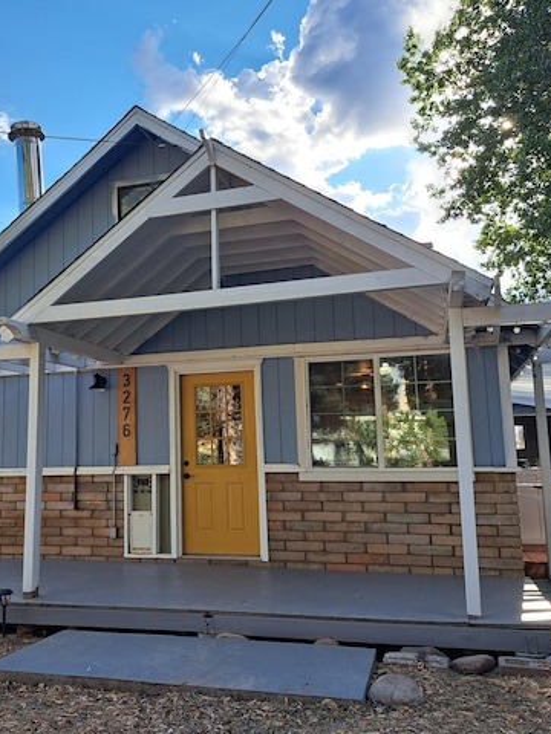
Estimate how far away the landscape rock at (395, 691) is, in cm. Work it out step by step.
Opposite edges: (367, 692), (423, 692)
Real span ≈ 31.9 cm
Apparent span = 423 - 367 = 56 px
Focal length ≈ 650 px
Depth = focal length × real span / apparent span = 650 × 31.9 / 56 = 370.3 cm
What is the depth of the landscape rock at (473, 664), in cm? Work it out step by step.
Opposite edges: (450, 664), (496, 664)
Real span ≈ 29.3 cm
Apparent span = 496 - 450 = 46 px
Depth = focal length × real span / apparent span = 650 × 29.3 / 46 = 414.0 cm
